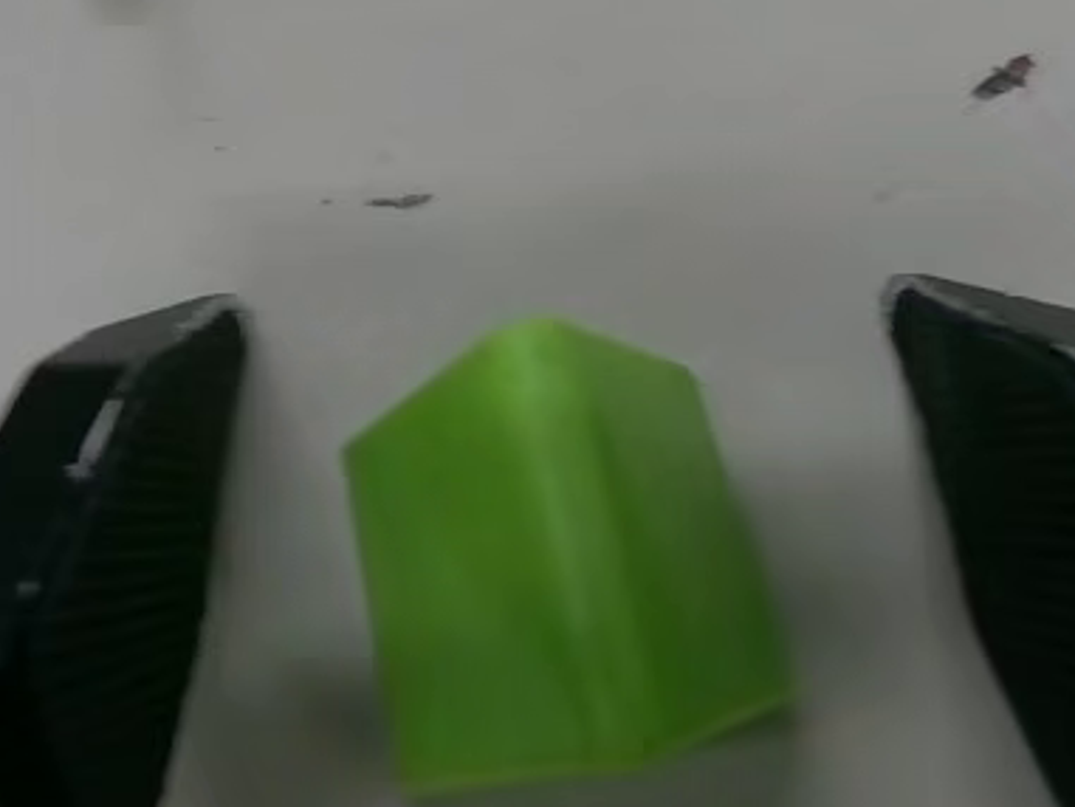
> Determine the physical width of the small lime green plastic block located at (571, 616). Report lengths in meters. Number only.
0.03
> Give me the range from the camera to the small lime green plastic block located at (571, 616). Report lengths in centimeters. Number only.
7
